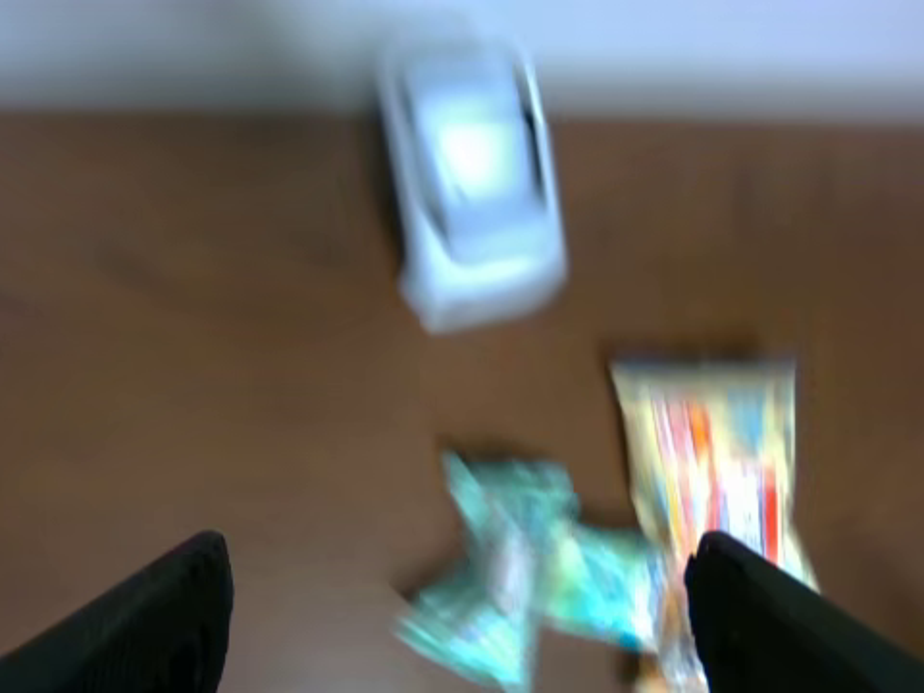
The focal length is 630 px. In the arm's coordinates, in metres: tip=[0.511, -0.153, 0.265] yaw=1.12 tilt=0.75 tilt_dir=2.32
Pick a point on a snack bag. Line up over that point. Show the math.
Snack bag: pixel (705, 412)
Going straight down, the gripper lands at: (296, 513)
Gap right in the image ~ 0.235 m
Gap up in the image ~ 0.060 m
Image right, in the arm's axes = (cos(yaw), sin(yaw)) = (cos(1.12), sin(1.12)) = (0.436, 0.900)
Image up, in the arm's axes = (-sin(yaw), cos(yaw)) = (-0.900, 0.436)
Move = gap right * image right + gap up * image up = 0.235 * (0.436, 0.900) + 0.060 * (-0.900, 0.436) = (0.048, 0.238) m
Goal = tip + move = (0.511, -0.153) + (0.048, 0.238) = (0.559, 0.085) m
Distance to move = sqrt(0.048**2 + 0.238**2) = 0.243 m
Lined up already (within 0.02 m)? 0.243 >= 0.02, so no
